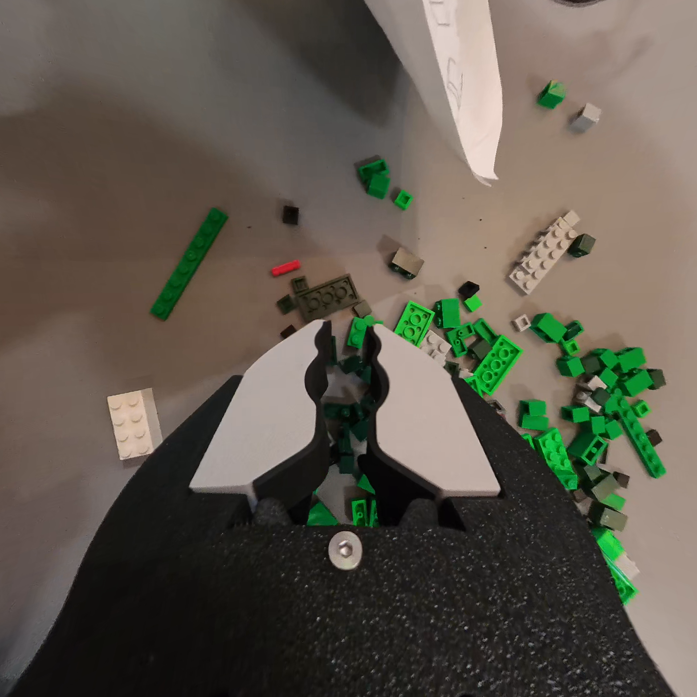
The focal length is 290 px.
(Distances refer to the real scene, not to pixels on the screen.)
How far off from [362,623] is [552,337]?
176 mm

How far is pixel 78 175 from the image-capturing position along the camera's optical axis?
151mm

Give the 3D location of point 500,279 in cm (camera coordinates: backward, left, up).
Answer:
(-17.2, -8.9, 4.1)

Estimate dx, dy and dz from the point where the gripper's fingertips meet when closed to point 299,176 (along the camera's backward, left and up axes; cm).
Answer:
(-1.8, 2.7, 8.5)

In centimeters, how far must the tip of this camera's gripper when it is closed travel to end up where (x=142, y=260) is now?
11.5

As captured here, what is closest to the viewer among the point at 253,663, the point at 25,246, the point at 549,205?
the point at 253,663

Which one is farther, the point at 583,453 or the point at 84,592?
the point at 583,453

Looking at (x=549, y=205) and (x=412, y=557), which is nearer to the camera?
(x=412, y=557)

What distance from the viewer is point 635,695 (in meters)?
0.04

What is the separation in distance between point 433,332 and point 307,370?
9.4 centimetres

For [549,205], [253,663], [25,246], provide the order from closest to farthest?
1. [253,663]
2. [25,246]
3. [549,205]

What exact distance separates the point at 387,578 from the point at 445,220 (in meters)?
0.17

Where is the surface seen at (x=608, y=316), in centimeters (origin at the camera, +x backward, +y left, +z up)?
(-17.9, -15.9, 2.0)

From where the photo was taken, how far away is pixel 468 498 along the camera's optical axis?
0.06m

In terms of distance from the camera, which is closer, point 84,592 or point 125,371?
point 84,592

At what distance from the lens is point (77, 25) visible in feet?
0.49

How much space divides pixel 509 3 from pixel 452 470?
0.26 m

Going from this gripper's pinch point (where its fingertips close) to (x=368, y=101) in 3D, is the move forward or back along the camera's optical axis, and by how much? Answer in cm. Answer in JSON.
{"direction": "forward", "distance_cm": 2.1}

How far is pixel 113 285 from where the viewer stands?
15.3cm

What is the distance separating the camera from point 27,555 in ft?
0.49

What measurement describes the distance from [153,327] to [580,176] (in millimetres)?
261

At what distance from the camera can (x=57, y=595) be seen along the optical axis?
150 mm

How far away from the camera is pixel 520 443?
7.3cm

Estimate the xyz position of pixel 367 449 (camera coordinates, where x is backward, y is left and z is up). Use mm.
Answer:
(-77, -5, -27)

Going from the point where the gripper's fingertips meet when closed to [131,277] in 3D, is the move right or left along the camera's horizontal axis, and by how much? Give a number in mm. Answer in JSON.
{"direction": "left", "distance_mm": 114}

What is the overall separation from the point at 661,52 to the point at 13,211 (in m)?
0.38

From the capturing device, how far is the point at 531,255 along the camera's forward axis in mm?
167
